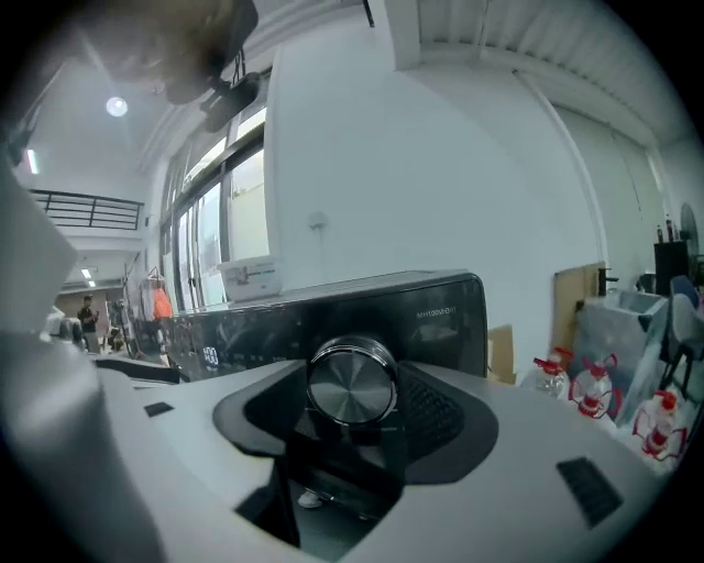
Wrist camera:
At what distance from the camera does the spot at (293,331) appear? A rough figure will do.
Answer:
Depth: 5 in.
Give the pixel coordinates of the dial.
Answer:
(352,382)
